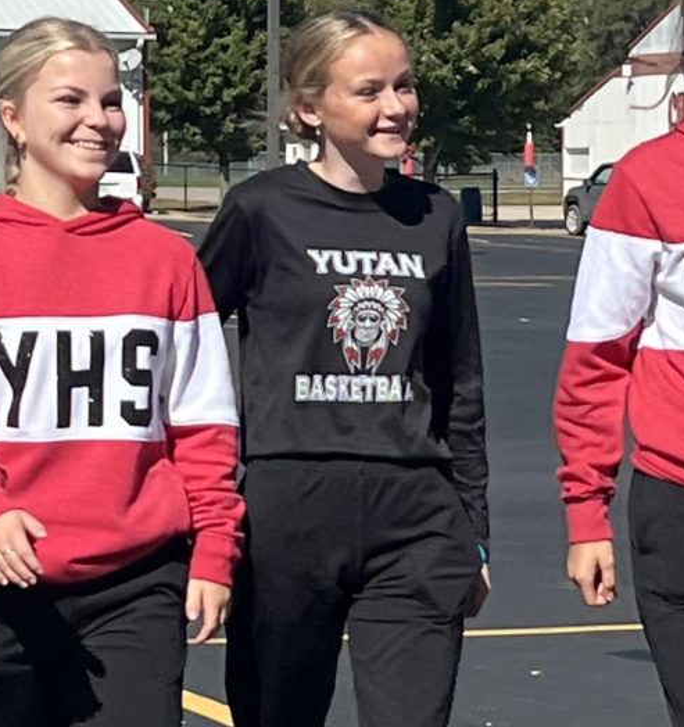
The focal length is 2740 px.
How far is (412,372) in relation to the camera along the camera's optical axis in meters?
4.71

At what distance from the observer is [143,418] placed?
4428mm

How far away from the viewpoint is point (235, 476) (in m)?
4.65

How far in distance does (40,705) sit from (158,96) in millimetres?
61871

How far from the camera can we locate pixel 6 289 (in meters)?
4.41

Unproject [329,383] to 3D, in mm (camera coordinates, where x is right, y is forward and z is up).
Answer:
(-21, 4657, -34)

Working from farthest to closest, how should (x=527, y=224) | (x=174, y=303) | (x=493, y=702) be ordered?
(x=527, y=224) > (x=493, y=702) > (x=174, y=303)

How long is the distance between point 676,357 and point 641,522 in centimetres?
29

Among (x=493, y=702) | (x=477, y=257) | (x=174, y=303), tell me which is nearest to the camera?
(x=174, y=303)

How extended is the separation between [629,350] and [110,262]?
0.94m

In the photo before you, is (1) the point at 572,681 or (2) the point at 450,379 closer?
(2) the point at 450,379

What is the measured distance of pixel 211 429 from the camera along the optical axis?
4.47m

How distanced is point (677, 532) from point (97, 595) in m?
0.99

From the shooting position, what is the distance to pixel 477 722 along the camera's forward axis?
26.2 feet

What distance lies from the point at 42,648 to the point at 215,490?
38 cm

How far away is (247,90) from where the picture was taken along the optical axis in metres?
65.8

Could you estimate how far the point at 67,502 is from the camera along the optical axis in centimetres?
438

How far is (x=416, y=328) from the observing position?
15.4 ft

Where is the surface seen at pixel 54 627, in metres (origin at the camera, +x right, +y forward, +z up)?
(-0.47, 4.43, -0.43)

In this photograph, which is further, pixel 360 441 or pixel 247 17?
pixel 247 17

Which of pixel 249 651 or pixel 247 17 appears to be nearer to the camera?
pixel 249 651

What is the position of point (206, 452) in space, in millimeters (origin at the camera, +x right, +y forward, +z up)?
(-221, 4463, -146)

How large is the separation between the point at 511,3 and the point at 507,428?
124 feet
